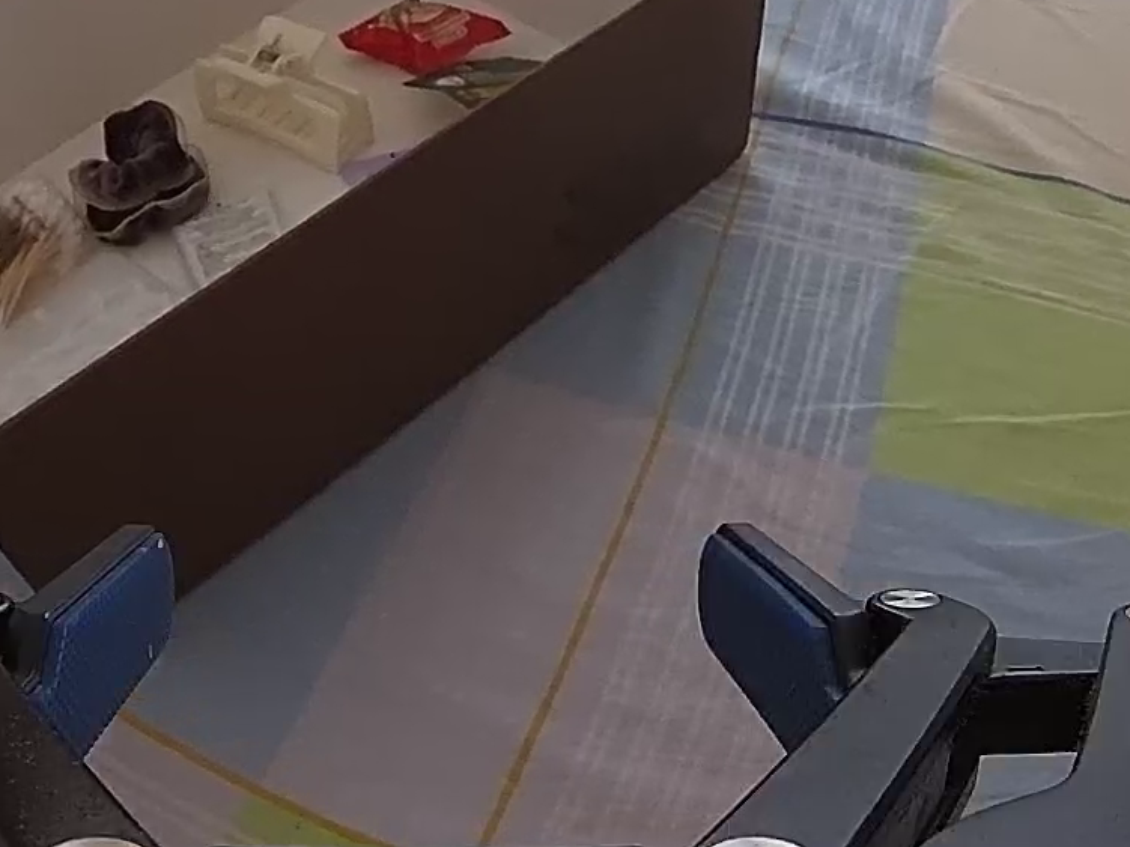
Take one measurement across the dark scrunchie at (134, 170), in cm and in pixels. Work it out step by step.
Physical size ≈ 5.4 cm
Edges: (78, 197), (192, 148)
Apparent size = √((192 - 78)² + (197 - 148)²) = 124 px
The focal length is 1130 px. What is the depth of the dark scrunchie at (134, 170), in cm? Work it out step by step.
Distance = focal length × physical size / apparent size = 1130 × 5.4 / 124 = 49.2 cm
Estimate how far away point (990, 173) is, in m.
0.459
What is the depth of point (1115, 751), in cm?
6.3
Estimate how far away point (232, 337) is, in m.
0.313
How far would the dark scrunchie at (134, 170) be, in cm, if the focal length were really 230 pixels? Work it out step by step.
Distance = focal length × physical size / apparent size = 230 × 5.4 / 124 = 10.0 cm
